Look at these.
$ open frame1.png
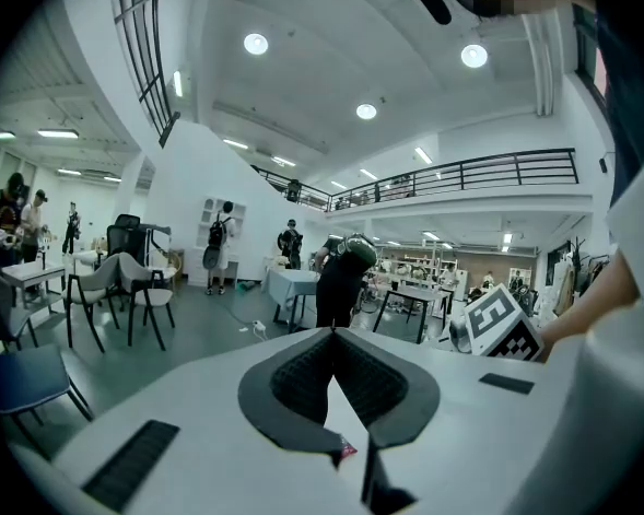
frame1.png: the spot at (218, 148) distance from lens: 10.9 ft.
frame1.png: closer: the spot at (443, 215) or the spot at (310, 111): The spot at (443, 215).
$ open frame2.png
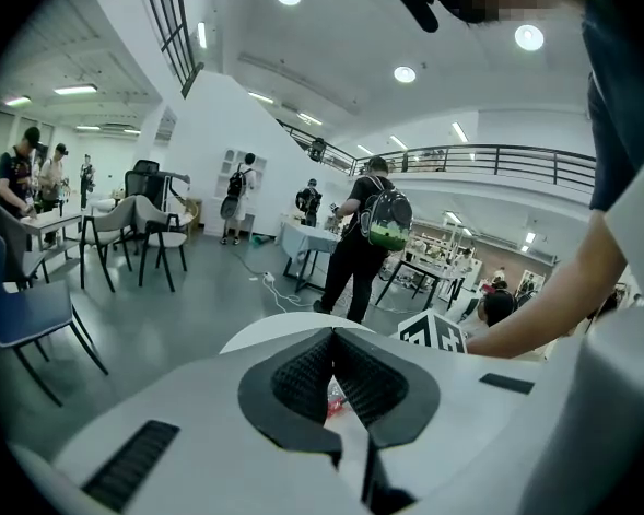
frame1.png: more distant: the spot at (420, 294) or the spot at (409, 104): The spot at (409, 104).
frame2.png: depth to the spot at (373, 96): 13.6 ft.
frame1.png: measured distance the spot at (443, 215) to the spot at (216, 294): 18.8 ft.
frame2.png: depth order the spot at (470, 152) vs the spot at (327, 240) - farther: The spot at (470, 152).
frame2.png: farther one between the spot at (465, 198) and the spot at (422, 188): The spot at (422, 188).
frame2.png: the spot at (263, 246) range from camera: 12.0 ft.
